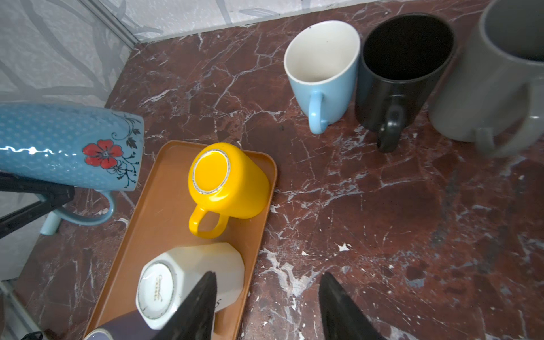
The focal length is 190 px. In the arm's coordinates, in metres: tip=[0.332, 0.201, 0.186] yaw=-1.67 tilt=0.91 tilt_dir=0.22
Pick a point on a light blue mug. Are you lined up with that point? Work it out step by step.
Light blue mug: at (74, 145)
Going straight down, the gripper lands at: (314, 263)
Error right in the image ≈ -0.169 m
Error up in the image ≈ 0.095 m
Image right, in the arm's axes = (cos(yaw), sin(yaw)) = (cos(-1.67), sin(-1.67)) = (-0.099, -0.995)
Image up, in the arm's axes = (-sin(yaw), cos(yaw)) = (0.995, -0.099)
Move = error right × image right + error up × image up = -0.169 × (-0.099, -0.995) + 0.095 × (0.995, -0.099) = (0.111, 0.159) m
New position = tip + move = (0.332, 0.201) + (0.111, 0.159) = (0.443, 0.360) m
Length of the move = √(0.111² + 0.159²) = 0.194 m
Lined up (within 0.02 m)? 0.194 ≥ 0.02, so no
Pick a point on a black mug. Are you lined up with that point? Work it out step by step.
Black mug: at (408, 48)
Going straight down, the gripper lands at: (314, 263)
Error right in the image ≈ 0.138 m
Error up in the image ≈ 0.215 m
Image right, in the arm's axes = (cos(yaw), sin(yaw)) = (cos(-1.67), sin(-1.67)) = (-0.099, -0.995)
Image up, in the arm's axes = (-sin(yaw), cos(yaw)) = (0.995, -0.099)
Move = error right × image right + error up × image up = 0.138 × (-0.099, -0.995) + 0.215 × (0.995, -0.099) = (0.200, -0.159) m
New position = tip + move = (0.332, 0.201) + (0.200, -0.159) = (0.532, 0.042) m
Length of the move = √(0.200² + (-0.159)²) = 0.256 m
Lined up (within 0.02 m)? 0.256 ≥ 0.02, so no
